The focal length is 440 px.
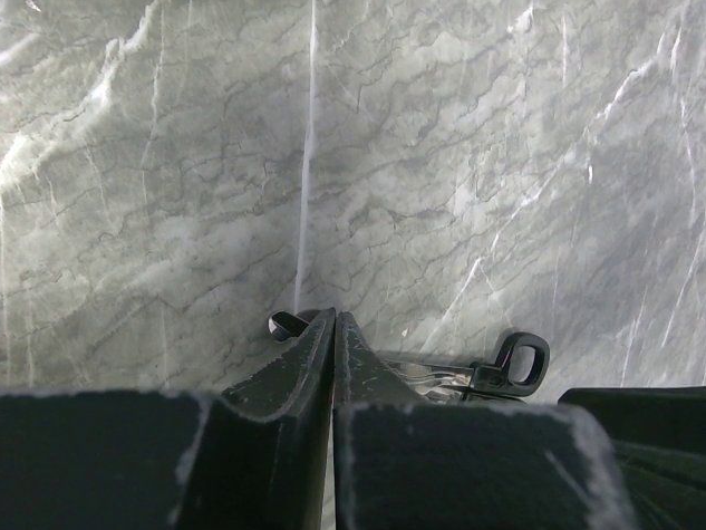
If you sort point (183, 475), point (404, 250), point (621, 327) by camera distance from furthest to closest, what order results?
point (621, 327), point (404, 250), point (183, 475)

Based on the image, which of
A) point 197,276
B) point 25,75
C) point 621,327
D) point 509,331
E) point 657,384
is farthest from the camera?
point 657,384

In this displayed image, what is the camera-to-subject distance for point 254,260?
0.457 feet

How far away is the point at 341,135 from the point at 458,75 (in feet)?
0.19

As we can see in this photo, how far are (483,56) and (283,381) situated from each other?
0.492 feet

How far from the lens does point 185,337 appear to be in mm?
133

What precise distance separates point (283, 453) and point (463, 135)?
152mm

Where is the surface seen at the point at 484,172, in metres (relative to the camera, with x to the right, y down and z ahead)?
(0.055, -0.039, 0.182)

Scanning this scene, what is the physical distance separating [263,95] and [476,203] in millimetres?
98

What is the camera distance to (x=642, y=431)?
17.3cm

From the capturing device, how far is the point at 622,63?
216 millimetres

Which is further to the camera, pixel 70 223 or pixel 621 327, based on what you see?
pixel 621 327

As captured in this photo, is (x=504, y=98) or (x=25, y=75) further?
(x=504, y=98)

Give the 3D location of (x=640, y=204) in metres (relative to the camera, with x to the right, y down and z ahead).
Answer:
(0.165, -0.034, 0.248)

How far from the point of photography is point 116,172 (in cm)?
11.6

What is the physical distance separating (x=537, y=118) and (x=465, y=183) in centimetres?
4.9

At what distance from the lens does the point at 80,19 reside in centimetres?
10.6

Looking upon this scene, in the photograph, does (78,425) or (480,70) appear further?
(480,70)

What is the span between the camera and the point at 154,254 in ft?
0.41

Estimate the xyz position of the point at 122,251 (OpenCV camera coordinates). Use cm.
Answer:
(-6.4, -0.4, 12.0)

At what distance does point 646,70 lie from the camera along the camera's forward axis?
22.7 centimetres

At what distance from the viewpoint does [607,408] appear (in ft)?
0.60

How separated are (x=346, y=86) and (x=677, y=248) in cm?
25.7
